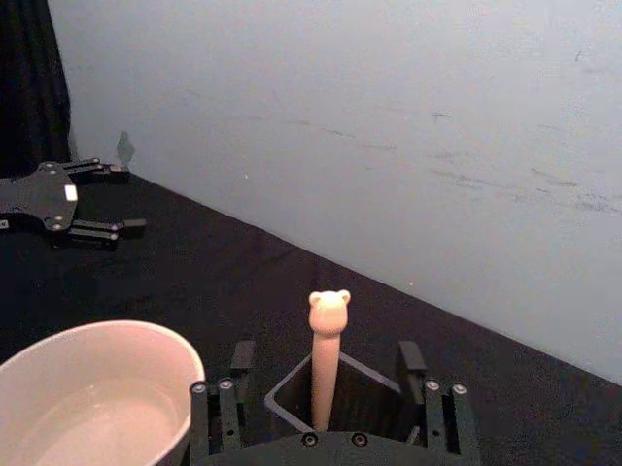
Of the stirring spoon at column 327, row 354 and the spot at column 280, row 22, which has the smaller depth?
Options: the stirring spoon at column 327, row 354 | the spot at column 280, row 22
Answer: the stirring spoon at column 327, row 354
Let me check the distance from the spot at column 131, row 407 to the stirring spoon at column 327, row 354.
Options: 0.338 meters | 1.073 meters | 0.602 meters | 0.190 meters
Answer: 0.190 meters
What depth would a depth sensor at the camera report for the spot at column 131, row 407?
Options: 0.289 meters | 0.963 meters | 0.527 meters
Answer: 0.289 meters
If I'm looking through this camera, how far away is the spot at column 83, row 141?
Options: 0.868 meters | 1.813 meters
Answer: 0.868 meters
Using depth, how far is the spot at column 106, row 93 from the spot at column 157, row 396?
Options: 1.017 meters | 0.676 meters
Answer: 0.676 meters
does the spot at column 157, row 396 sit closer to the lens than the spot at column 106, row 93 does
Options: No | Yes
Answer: Yes
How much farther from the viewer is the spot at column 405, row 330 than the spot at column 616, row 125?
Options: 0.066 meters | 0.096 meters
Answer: 0.096 meters
